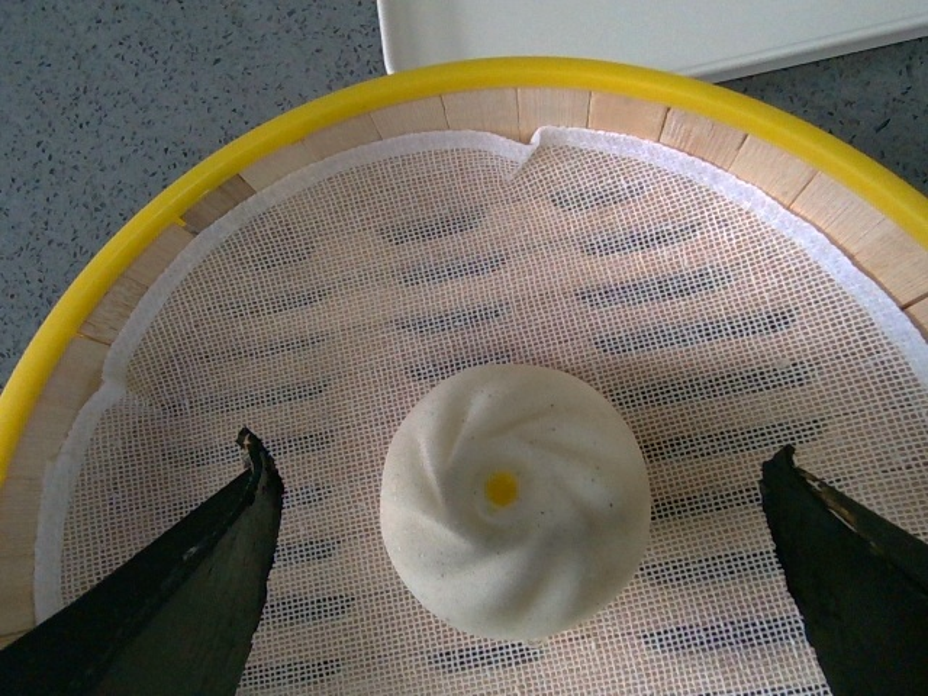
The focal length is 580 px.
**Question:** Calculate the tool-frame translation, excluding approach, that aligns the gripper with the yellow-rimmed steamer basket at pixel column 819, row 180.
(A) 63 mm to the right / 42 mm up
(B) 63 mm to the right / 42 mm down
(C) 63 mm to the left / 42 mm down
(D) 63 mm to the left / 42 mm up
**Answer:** A

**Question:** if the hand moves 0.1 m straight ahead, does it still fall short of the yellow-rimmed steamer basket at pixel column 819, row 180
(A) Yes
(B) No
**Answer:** B

